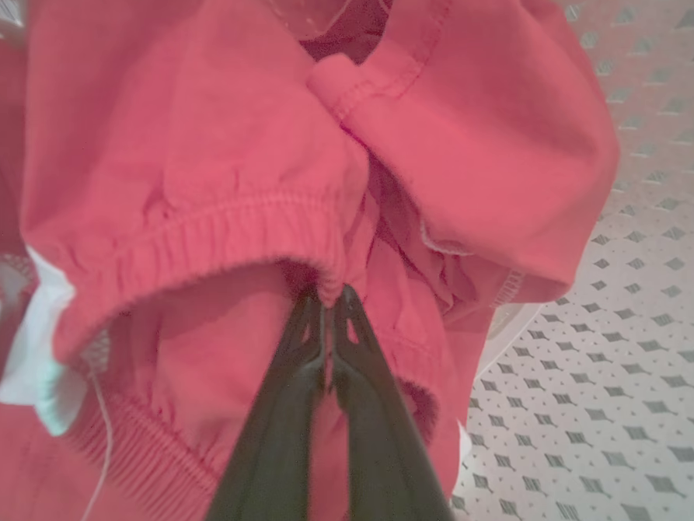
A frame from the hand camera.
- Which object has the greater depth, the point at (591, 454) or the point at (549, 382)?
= point at (549, 382)
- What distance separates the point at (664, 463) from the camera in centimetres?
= 13
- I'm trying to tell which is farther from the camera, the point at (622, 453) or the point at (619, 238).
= point at (619, 238)
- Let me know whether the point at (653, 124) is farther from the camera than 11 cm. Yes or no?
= Yes
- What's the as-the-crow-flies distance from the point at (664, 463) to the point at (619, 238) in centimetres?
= 9
